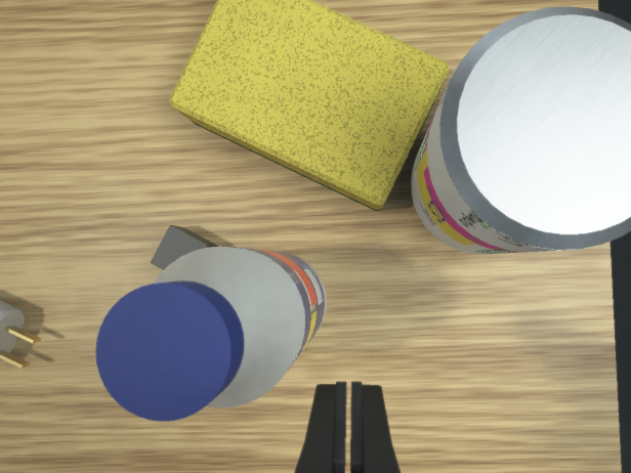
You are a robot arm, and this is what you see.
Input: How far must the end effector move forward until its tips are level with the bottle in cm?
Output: 1.1 cm
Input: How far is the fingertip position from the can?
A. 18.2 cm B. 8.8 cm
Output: B. 8.8 cm
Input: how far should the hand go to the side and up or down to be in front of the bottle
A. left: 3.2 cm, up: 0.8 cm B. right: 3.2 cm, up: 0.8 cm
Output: A. left: 3.2 cm, up: 0.8 cm
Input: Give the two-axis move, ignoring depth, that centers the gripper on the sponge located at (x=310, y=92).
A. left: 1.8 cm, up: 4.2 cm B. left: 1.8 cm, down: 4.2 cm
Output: A. left: 1.8 cm, up: 4.2 cm
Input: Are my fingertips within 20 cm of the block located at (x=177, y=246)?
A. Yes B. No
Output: A. Yes
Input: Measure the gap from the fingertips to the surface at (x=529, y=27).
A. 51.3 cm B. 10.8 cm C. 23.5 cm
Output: B. 10.8 cm
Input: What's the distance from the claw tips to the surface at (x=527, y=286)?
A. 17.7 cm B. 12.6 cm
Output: A. 17.7 cm
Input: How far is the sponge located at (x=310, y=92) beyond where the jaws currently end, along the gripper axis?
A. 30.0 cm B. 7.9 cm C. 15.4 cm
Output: C. 15.4 cm
